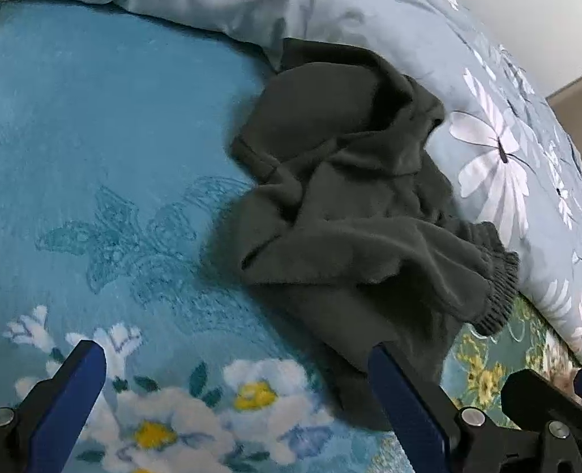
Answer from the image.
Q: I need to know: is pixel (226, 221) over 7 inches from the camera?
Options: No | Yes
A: Yes
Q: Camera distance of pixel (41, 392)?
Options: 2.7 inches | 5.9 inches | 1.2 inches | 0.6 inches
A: 2.7 inches
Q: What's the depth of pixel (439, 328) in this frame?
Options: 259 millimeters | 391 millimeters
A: 259 millimeters
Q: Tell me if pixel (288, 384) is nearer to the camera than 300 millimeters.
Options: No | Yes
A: Yes
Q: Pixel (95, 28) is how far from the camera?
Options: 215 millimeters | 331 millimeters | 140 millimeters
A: 215 millimeters
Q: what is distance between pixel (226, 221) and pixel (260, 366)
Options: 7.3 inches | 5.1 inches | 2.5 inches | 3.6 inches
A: 3.6 inches
